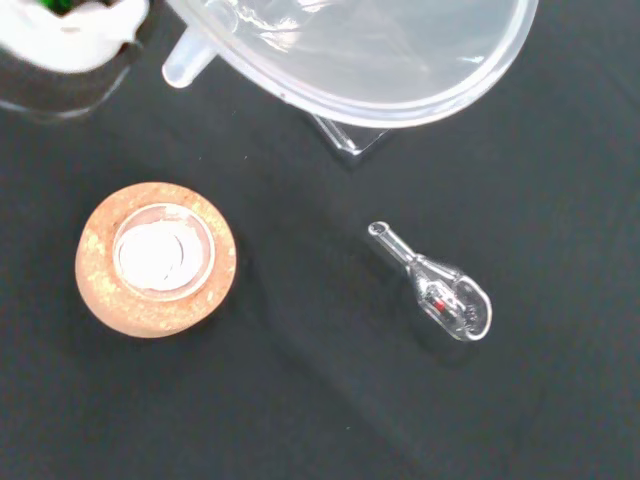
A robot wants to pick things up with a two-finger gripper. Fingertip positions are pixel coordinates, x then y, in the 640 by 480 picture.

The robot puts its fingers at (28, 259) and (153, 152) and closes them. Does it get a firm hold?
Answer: No

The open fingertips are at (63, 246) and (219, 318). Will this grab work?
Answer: Yes

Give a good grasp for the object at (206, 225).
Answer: [[87, 208], [217, 314]]

